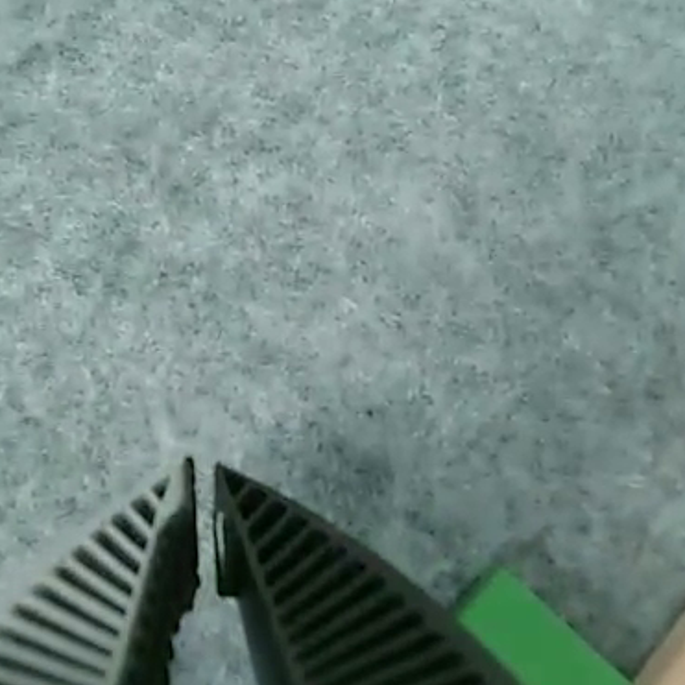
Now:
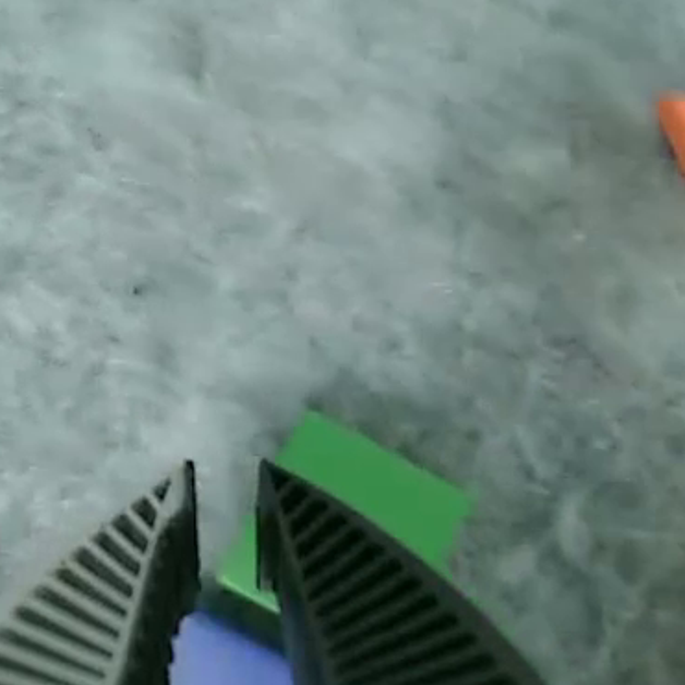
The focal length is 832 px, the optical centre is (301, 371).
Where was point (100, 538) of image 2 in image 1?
on the gripper
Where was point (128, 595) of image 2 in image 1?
on the gripper
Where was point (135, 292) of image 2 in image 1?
[364, 411]
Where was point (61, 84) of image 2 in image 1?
[346, 215]
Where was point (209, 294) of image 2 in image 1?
[428, 432]
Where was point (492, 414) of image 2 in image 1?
[656, 615]
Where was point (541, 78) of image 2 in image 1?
out of view
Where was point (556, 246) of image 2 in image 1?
out of view
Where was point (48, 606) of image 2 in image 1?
on the gripper
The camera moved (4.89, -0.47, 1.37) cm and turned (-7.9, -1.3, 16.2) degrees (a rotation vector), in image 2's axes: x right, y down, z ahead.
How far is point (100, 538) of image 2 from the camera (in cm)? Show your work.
In image 1: it moves with the camera, so can't triangulate
Depth ≈ 10.6 cm
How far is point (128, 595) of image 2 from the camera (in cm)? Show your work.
In image 1: it moves with the camera, so can't triangulate
Depth ≈ 9.8 cm
